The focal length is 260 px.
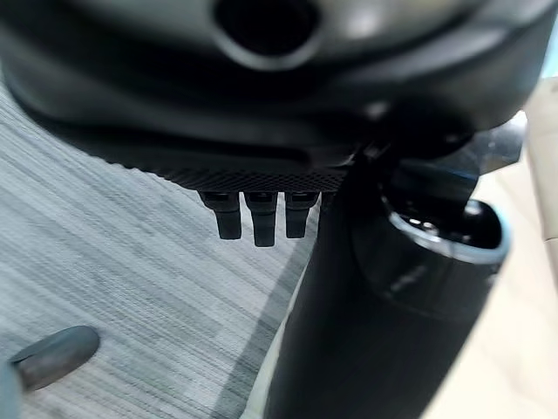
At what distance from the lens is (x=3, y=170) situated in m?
0.519

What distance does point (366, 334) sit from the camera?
69mm

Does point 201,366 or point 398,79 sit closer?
point 398,79

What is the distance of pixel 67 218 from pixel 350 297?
0.679m

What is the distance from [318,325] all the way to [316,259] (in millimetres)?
19

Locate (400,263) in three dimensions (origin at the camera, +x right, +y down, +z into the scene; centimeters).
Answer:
(2.5, 1.0, 6.1)

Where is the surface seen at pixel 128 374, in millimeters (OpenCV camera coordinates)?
(-320, 305, 519)

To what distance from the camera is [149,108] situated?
5.5 centimetres

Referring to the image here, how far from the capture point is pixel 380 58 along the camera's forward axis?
0.047 meters

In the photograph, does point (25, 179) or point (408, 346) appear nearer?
point (408, 346)

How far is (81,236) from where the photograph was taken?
55.2 cm

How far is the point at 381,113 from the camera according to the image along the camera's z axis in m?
0.057

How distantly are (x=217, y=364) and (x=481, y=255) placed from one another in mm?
657

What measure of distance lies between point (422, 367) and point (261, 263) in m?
0.667

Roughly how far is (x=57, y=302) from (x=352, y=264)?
649mm

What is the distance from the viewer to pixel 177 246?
63.1 centimetres

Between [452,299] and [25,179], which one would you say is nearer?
[452,299]

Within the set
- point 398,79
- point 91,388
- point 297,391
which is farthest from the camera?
point 91,388

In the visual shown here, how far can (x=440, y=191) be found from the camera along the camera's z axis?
68mm

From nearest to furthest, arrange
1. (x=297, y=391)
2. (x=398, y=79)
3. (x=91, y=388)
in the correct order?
(x=398, y=79), (x=297, y=391), (x=91, y=388)

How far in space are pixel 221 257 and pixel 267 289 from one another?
0.147 m

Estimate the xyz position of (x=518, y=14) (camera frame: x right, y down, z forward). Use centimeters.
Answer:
(3.7, -3.4, 4.2)

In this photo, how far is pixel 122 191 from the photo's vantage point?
60.1 cm
